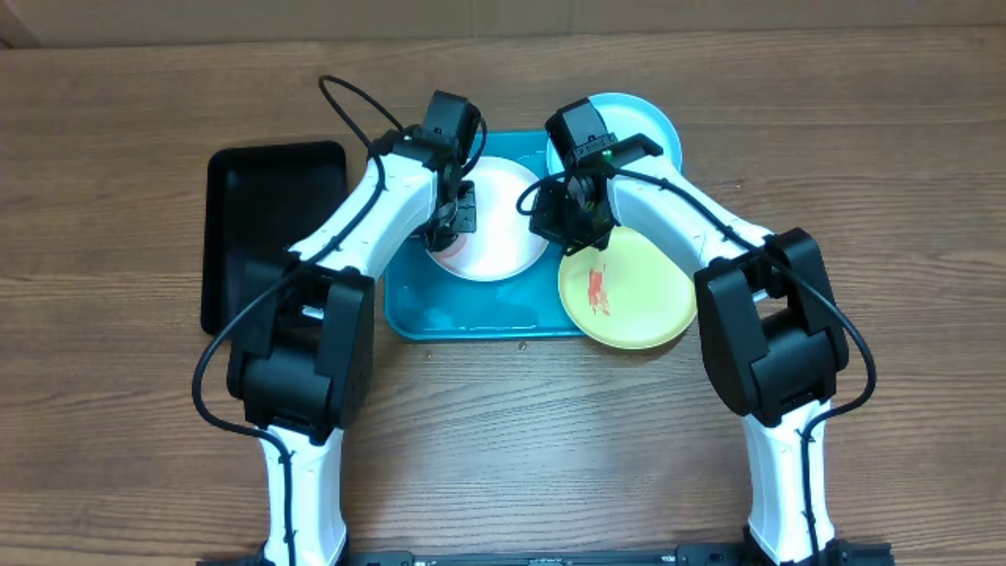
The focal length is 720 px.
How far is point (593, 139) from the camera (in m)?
0.765
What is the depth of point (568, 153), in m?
0.788
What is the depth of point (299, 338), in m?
0.541
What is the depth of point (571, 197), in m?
0.823
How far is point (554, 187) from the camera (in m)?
0.878
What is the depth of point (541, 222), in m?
0.863
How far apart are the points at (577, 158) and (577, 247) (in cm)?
15.9
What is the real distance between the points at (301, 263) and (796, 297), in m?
0.386
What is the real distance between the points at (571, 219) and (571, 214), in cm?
0.8
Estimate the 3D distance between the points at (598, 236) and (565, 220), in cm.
5.5
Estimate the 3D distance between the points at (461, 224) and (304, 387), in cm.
38.0
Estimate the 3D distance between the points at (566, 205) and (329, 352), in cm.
40.3
